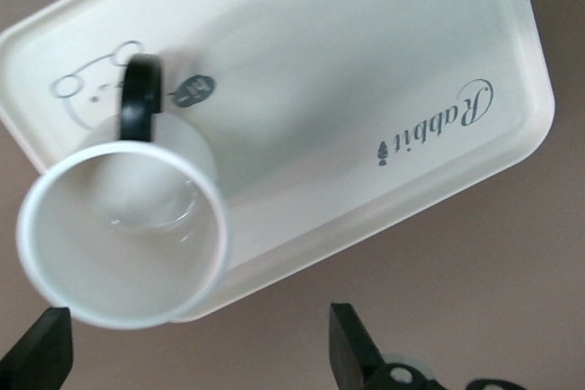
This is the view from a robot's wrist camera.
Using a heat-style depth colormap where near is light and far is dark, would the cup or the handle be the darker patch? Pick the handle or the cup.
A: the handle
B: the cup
B

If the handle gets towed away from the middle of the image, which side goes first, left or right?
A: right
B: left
B

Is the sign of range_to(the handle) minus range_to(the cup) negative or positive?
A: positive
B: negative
B

